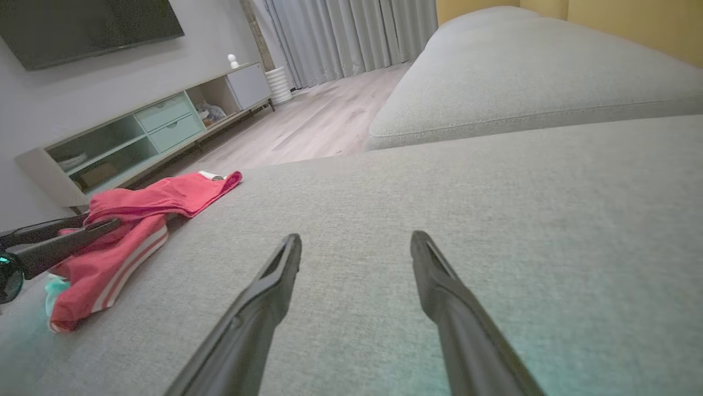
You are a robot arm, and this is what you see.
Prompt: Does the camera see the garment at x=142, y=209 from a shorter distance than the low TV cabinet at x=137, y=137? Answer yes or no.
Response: Yes

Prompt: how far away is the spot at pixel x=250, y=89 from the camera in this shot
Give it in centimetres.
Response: 255.4 centimetres

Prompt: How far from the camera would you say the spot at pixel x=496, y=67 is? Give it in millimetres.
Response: 532 millimetres

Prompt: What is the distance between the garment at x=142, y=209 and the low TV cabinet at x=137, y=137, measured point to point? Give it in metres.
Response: 1.970 metres

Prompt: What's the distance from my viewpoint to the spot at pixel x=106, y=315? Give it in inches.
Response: 8.5 inches

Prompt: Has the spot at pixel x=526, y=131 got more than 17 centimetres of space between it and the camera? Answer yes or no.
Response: Yes

